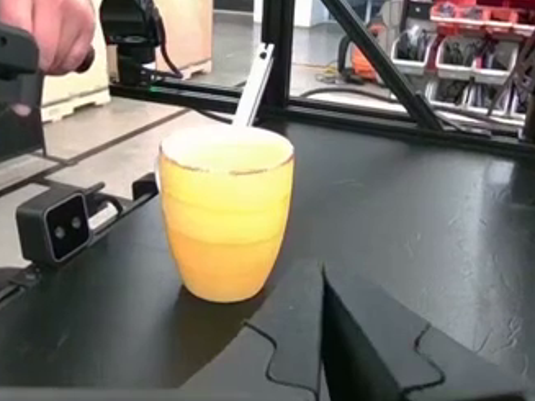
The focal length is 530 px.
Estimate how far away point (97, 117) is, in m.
3.478
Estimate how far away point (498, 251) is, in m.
0.440
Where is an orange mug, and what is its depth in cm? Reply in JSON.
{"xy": [228, 211], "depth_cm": 31.4}
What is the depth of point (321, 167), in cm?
58.7
